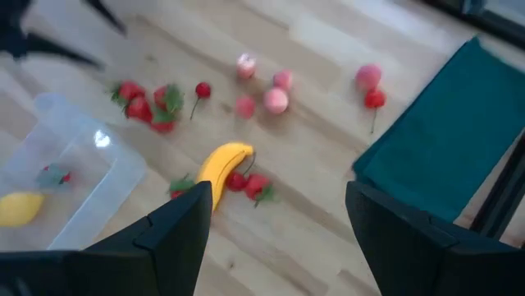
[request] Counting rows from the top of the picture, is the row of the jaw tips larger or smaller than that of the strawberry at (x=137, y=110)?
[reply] larger
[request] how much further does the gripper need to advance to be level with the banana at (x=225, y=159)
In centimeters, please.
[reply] 20.7cm
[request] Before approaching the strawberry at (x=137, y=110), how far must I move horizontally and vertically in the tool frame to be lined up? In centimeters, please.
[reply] 17.8cm to the left, 2.4cm down
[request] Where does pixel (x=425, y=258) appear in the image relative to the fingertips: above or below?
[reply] below
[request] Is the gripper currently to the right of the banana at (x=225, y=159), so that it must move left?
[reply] yes
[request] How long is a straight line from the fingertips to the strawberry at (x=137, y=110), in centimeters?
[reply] 31.2cm
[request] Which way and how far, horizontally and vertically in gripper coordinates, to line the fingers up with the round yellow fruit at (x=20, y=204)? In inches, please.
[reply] 12.6in to the left, 5.2in down
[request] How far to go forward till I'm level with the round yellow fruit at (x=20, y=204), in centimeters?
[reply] 19.5cm
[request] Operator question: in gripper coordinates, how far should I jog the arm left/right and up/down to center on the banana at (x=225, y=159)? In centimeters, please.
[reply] 5.6cm to the left, 7.3cm down
